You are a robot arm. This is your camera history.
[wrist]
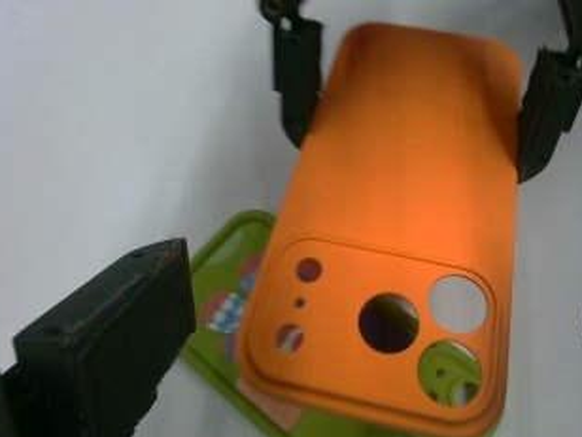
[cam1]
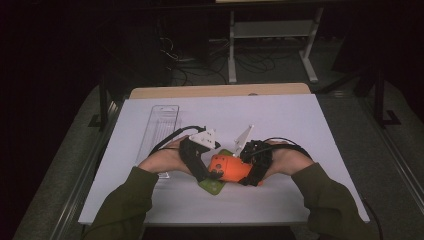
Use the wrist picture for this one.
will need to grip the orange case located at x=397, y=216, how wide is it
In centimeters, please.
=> 7.3 centimeters
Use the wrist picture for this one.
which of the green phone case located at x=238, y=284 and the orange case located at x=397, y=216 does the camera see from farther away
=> the green phone case
